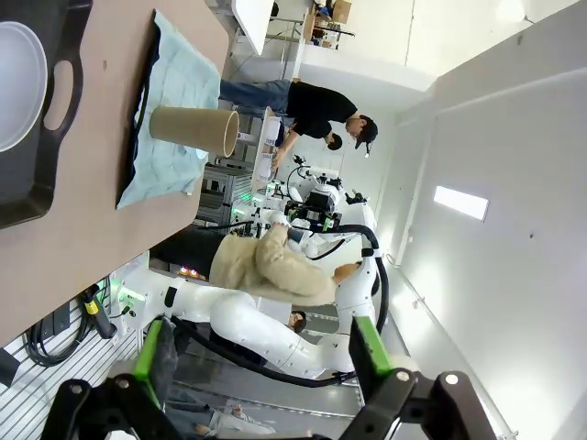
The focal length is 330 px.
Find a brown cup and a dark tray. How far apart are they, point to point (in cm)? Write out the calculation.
Brown cup: pixel (204, 128), depth ≈ 56.1 cm
Dark tray: pixel (58, 22), depth ≈ 26.7 cm
Gap across the image ≈ 13.7 cm
Depth gap = 56.1 - 26.7 = 29.4 cm
Total distance = √(gap across the image² + depth gap²) = √(13.7² + 29.4²) = 32.4 cm
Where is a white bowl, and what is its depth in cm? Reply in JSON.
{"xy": [23, 61], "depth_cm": 21.2}
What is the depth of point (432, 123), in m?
3.921
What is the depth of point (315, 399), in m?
4.193
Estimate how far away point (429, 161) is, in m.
3.971
